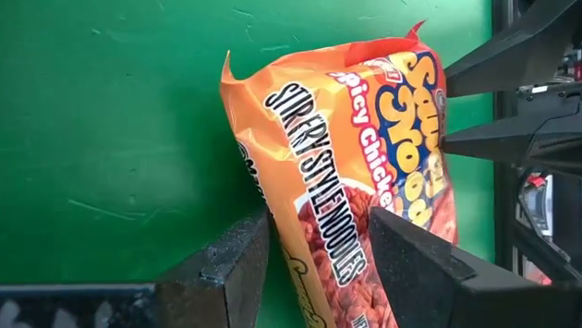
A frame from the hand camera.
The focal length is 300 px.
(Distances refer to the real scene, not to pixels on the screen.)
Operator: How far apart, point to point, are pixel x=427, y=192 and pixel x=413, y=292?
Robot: 6.2 centimetres
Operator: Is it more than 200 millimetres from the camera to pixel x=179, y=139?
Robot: no
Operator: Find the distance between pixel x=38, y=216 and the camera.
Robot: 7.4 centimetres
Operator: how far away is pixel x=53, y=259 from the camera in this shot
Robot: 7.6 centimetres
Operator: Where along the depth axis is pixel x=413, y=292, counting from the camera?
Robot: 7.4 centimetres
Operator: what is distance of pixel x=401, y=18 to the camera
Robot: 19.7 centimetres
